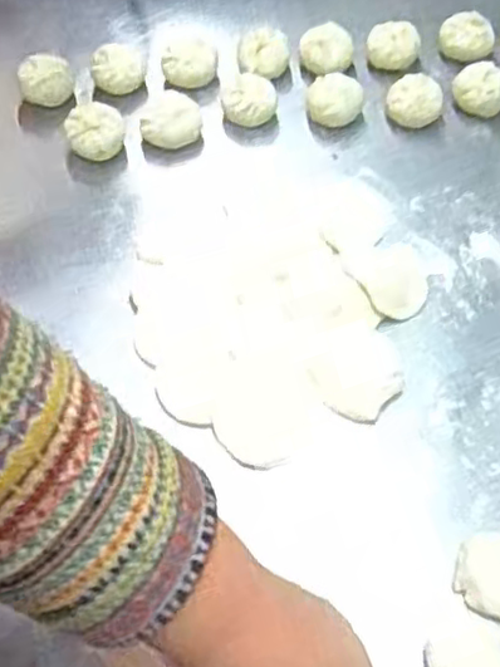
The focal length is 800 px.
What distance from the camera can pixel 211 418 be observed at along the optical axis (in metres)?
0.487

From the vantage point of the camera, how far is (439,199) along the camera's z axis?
0.563 m

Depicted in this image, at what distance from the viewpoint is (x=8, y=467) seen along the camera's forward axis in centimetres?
26.3

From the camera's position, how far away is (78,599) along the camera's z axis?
291mm

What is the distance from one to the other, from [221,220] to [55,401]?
0.302 m

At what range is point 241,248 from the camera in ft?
1.776

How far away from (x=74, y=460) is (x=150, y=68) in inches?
16.16

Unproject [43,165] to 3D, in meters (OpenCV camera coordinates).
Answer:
(-0.153, -0.125, 0.591)

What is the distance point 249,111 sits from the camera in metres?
0.584

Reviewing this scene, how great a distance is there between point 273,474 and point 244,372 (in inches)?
2.50

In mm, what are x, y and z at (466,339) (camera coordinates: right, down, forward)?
(139, 4, 509)

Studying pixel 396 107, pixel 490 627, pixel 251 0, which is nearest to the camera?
pixel 490 627

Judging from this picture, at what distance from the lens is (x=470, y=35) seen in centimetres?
60.6

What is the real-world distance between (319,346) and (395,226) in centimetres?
11.3

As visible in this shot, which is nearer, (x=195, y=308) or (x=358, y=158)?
(x=195, y=308)

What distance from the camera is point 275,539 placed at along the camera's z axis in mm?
465

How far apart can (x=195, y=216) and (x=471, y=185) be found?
0.201 m

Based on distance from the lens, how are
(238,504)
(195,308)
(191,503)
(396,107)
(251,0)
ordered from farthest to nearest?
(251,0)
(396,107)
(195,308)
(238,504)
(191,503)

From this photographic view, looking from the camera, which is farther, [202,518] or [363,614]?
[363,614]

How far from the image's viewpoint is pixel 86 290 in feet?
1.749

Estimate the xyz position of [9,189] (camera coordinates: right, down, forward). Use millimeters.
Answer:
(-176, -106, 589)

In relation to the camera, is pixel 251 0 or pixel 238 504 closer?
pixel 238 504

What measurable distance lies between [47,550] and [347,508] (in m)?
0.228
